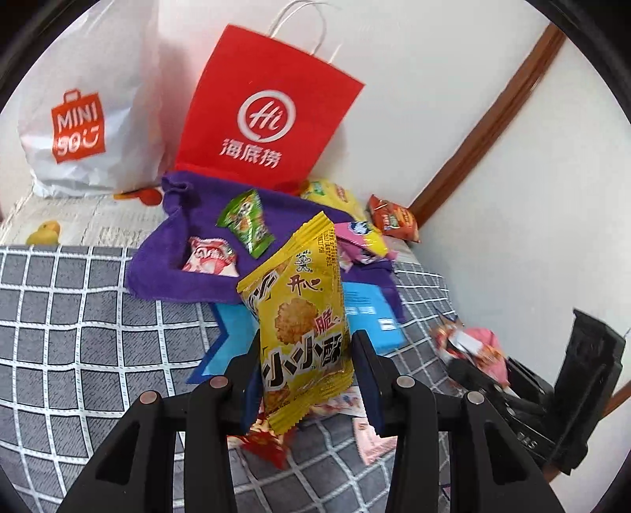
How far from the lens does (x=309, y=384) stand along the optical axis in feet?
0.313

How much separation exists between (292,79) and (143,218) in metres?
0.280

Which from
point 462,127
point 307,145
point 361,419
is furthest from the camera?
point 462,127

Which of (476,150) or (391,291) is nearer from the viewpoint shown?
(391,291)

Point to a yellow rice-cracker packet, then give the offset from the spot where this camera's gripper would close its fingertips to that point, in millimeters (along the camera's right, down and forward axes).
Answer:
(299, 308), offset (-4, -21, -35)

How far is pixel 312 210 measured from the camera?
446 millimetres

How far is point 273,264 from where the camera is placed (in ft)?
0.351

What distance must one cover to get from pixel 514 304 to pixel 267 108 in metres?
0.709

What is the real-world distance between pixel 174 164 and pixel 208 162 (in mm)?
70

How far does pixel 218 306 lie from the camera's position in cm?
24.0

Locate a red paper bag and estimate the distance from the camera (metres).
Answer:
(268, 106), 0.285 metres

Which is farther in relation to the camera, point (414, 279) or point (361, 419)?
point (414, 279)

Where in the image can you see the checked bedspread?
(79,323)

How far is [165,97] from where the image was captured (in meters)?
0.272

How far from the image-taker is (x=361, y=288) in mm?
282

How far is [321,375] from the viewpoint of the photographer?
0.324ft

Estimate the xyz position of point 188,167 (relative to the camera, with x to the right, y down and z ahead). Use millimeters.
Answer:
(-187, -163, 313)

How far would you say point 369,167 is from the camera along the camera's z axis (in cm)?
56.2

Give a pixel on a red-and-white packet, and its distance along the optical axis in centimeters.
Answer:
(208, 259), 24.7 centimeters

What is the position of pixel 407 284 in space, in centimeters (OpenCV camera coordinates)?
(20.1, 2.2, 48.1)

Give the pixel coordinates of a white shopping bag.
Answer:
(86,110)

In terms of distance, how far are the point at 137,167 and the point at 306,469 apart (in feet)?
1.358
